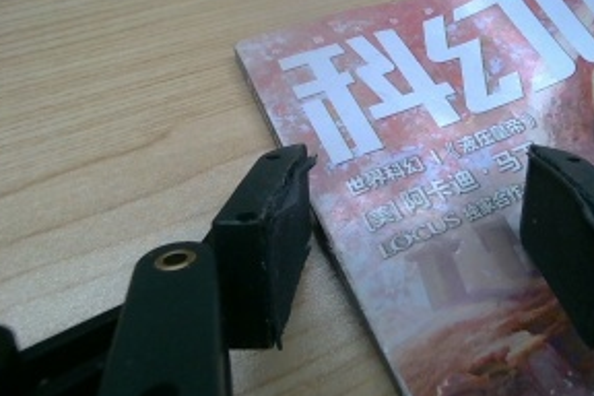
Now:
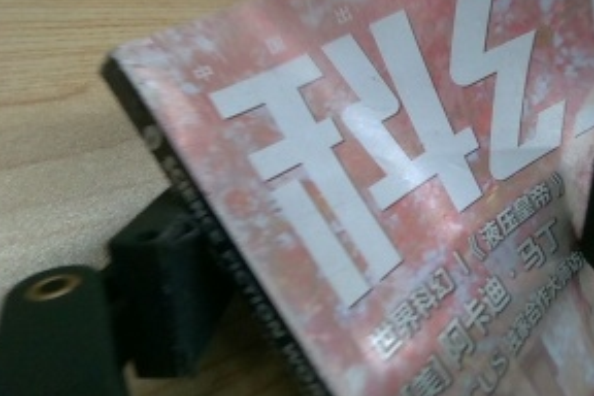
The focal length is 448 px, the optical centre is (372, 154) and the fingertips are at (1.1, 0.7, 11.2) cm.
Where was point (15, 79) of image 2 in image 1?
[116, 135]
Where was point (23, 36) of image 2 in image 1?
[122, 98]
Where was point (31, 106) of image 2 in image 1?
[127, 155]
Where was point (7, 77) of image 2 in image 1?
[110, 134]
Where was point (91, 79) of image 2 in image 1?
[170, 124]
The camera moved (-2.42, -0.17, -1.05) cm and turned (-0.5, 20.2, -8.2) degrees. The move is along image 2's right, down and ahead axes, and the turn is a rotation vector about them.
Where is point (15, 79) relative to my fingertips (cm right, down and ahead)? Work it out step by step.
In image 1: (116, 135)
Lens distortion: small
Corrected for the turn = (116, 135) rotated by (0.5, -20.2, 8.2) degrees = (-152, 61)
Parallax in x = -152 − 15 = -167 px
Pixels from centre = -152 − 372 = -524 px
Depth = (focal length × move right − pixels from centre × move ahead) ÷ parallax = (448 × (-2.42) − (-524) × (-1.05)) ÷ (-167) = (-1084.16 − 550.2) ÷ (-167) = -1634.36 ÷ (-167) = 9.8 cm
Right of the camera = (x − centre x) × depth ÷ focal length = (15 − 372) × 9.8 ÷ 448 = -7.8 cm
Down from the camera = (y − centre y) × depth ÷ focal length = (79 − 154) × 9.8 ÷ 448 = -1.6 cm
From the fingertips = (right, down, depth) − fingertips = (-7.8, -1.6, 9.8) − (1.1, 0.7, 11.2) = (-8.9, -2.3, -1.4) cm
Between the fingers? no
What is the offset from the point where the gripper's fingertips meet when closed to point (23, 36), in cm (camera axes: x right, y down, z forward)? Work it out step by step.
In image 1: (122, 98)
Lens distortion: small
Corrected for the turn = (122, 98) rotated by (0.5, -20.2, 8.2) degrees = (-133, 14)
Parallax in x = -133 − 23 = -156 px
Pixels from centre = -133 − 372 = -505 px
Depth = (focal length × move right − pixels from centre × move ahead) ÷ parallax = (448 × (-2.42) − (-505) × (-1.05)) ÷ (-156) = (-1084.16 − 530.25) ÷ (-156) = -1614.41 ÷ (-156) = 10.3 cm
Right of the camera = (x − centre x) × depth ÷ focal length = (23 − 372) × 10.3 ÷ 448 = -8.0 cm
Down from the camera = (y − centre y) × depth ÷ focal length = (36 − 154) × 10.3 ÷ 448 = -2.7 cm
From the fingertips = (right, down, depth) − fingertips = (-8.0, -2.7, 10.3) − (1.1, 0.7, 11.2) = (-9.1, -3.4, -0.9) cm
Between the fingers? no
